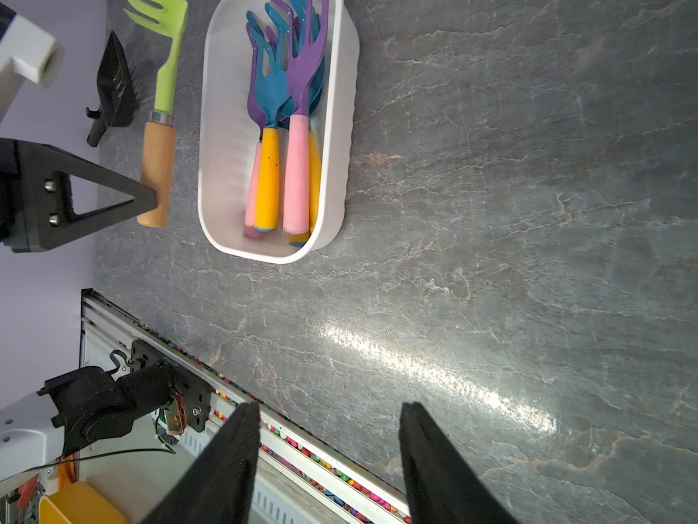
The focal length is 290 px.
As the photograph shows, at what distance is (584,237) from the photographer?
0.227m

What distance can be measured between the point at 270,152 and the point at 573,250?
275 millimetres

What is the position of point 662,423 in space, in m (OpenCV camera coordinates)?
(0.210, 0.101, 0.218)

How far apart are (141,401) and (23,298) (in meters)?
0.341

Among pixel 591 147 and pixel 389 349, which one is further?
pixel 389 349

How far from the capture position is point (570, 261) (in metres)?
0.232

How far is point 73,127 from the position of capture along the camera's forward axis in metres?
0.490

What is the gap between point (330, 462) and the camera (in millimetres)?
335

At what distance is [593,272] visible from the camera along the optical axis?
0.744ft

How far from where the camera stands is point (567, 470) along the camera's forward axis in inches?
9.50

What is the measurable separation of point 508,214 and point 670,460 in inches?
7.25

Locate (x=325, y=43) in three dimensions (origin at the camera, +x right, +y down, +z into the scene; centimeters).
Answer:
(-2.1, -17.9, 25.3)

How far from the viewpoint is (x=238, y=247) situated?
0.988ft

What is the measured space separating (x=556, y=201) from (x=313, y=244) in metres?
0.189

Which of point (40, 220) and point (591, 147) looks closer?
point (40, 220)

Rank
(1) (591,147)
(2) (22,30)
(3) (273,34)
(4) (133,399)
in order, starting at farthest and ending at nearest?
(4) (133,399)
(3) (273,34)
(1) (591,147)
(2) (22,30)

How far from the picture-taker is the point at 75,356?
23.05 inches

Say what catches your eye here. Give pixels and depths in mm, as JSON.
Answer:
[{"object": "tub", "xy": [223, 136], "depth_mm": 319}]
